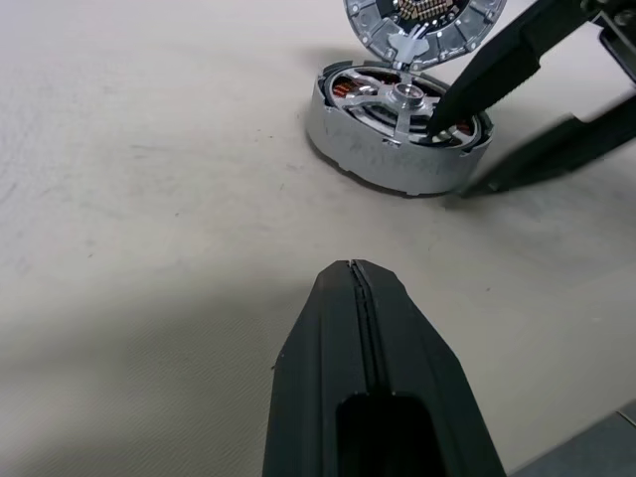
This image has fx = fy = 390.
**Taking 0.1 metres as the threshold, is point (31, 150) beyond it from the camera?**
yep

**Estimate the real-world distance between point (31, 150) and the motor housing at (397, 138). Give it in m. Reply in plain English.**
Between point (31, 150) and the motor housing at (397, 138), the distance is 0.138 metres.

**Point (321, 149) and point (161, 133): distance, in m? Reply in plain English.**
A string stretched from point (321, 149) to point (161, 133) would measure 0.068 metres.

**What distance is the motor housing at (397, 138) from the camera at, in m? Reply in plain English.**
The distance from the camera to the motor housing at (397, 138) is 0.154 metres.

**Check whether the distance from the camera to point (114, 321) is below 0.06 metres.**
nope

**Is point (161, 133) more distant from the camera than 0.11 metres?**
yep

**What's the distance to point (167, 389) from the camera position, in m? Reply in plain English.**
Point (167, 389) appears at a camera distance of 0.092 metres.

